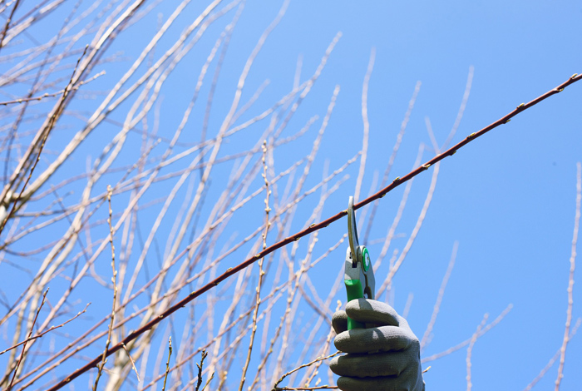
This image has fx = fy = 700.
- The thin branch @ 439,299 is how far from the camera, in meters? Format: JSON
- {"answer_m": 1.359}
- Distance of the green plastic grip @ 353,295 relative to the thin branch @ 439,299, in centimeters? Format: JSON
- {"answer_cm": 65.6}
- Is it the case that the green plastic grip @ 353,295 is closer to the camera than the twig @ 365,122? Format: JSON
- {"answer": true}
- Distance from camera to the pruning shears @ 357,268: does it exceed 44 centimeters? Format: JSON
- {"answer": true}
